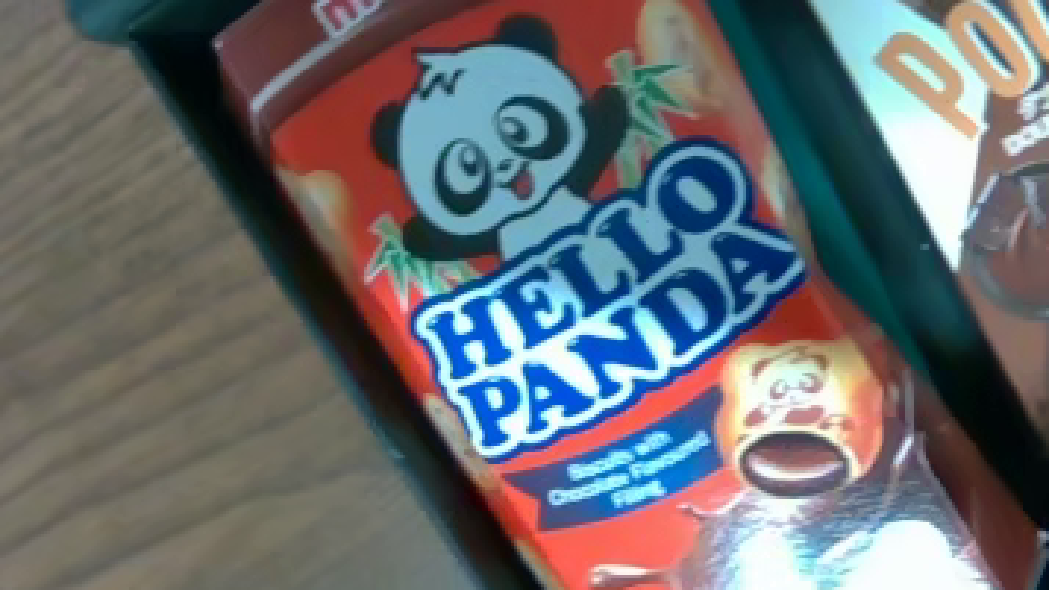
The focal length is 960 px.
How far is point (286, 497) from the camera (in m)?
0.245
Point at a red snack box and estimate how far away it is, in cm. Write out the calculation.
Pixel: (780, 544)
Opposite edges: (436, 418), (792, 201)
Size in pixels = √((792 - 436)² + (418 - 201)²) = 417 px
Physical size ≈ 6.5 cm
Depth = focal length · physical size / size in pixels = 960 · 6.5 / 417 = 15.0 cm
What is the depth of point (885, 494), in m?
0.140
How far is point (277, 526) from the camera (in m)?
0.246
